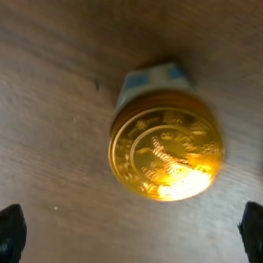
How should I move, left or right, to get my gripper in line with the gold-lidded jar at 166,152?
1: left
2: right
2: right
